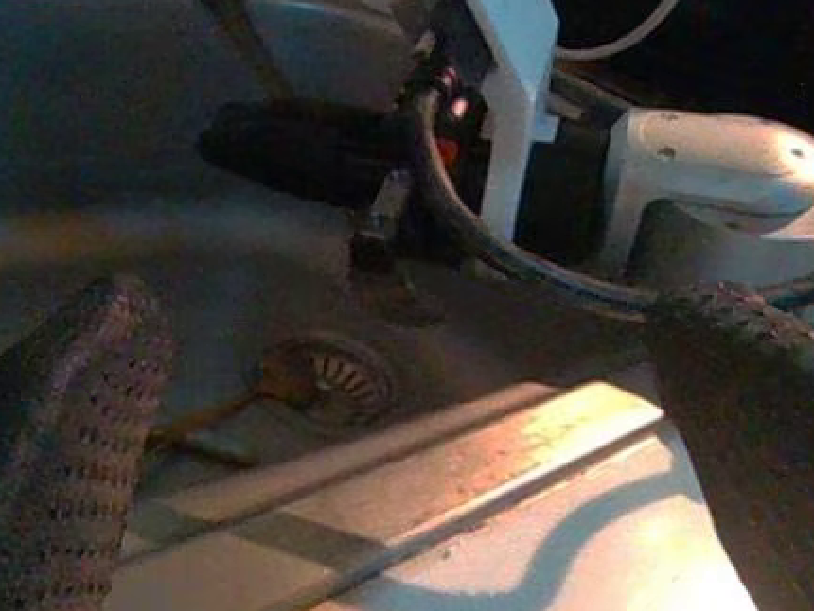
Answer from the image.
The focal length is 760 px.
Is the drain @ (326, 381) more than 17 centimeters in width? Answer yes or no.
No.
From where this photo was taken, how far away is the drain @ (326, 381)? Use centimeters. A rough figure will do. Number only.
48
